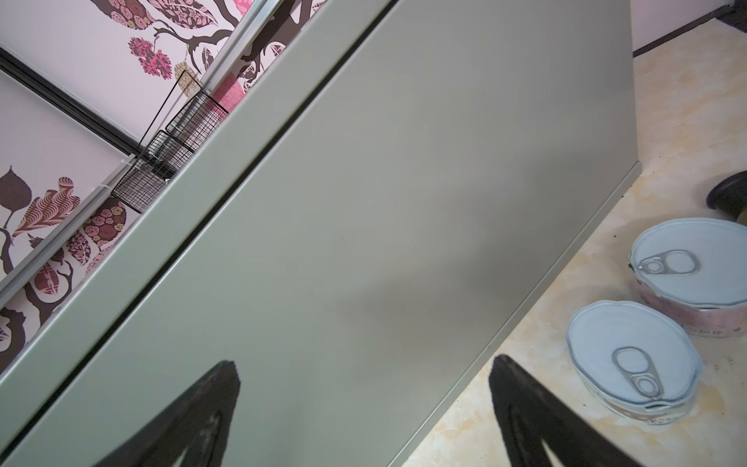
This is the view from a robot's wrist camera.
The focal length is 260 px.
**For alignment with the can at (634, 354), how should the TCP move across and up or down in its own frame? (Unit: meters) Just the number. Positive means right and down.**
+0.211, +0.088

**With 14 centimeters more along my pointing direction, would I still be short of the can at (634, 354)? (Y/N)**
N

